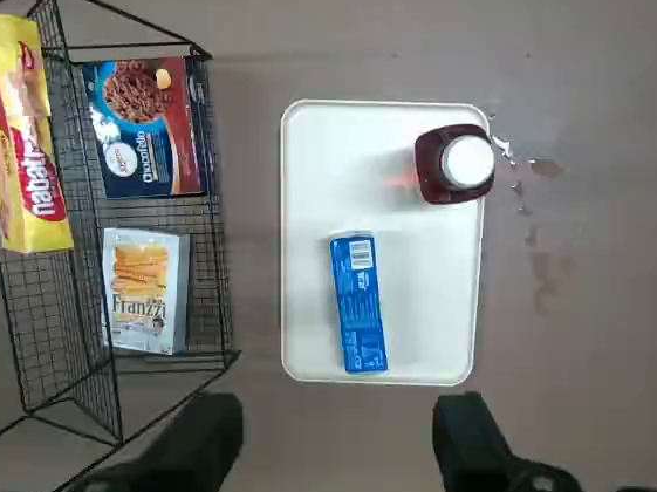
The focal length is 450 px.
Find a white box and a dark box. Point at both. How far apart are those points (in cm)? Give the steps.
White box: pixel (148, 289), depth ≈ 57.4 cm
Dark box: pixel (145, 129), depth ≈ 52.9 cm
Difference in the image plane ≈ 19.2 cm
Depth difference = 57.4 - 52.9 = 4.5 cm
Total distance = √(difference in the image plane² + depth difference²) = √(19.2² + 4.5²) = 19.7 cm
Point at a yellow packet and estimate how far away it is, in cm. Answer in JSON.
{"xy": [25, 139], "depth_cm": 37.9}
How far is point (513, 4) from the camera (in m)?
0.56
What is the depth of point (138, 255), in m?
0.57
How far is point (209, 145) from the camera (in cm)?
57.9
